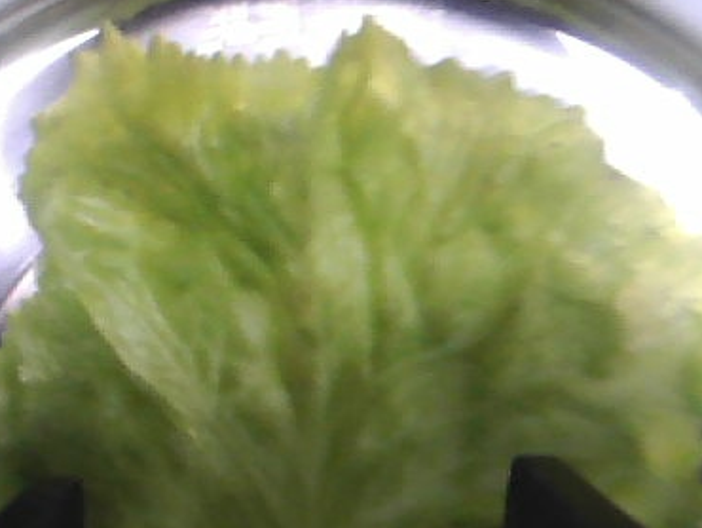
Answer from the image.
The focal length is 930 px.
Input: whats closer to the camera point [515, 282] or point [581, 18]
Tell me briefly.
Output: Depth-wise, of point [515, 282] and point [581, 18], the nearer is point [515, 282].
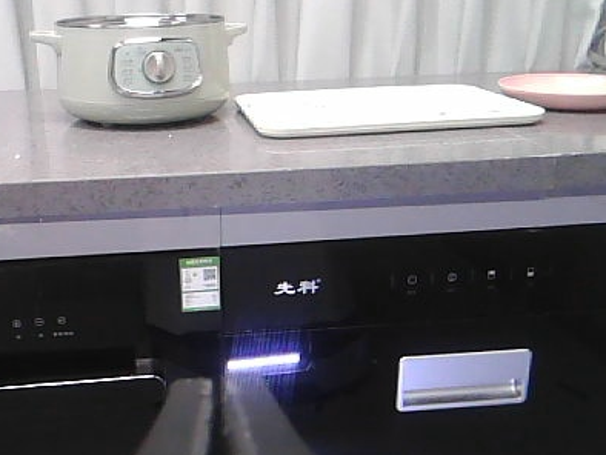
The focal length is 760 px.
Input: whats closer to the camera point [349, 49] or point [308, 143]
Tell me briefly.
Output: Depth-wise, of point [349, 49] and point [308, 143], the nearer is point [308, 143].
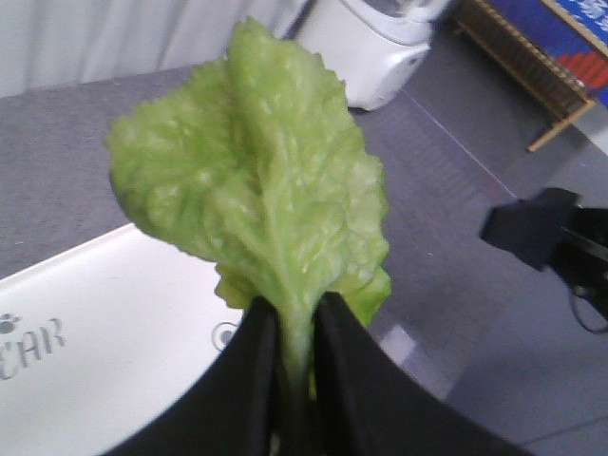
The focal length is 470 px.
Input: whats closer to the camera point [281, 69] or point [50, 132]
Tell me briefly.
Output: Depth-wise, of point [281, 69] and point [50, 132], the nearer is point [281, 69].
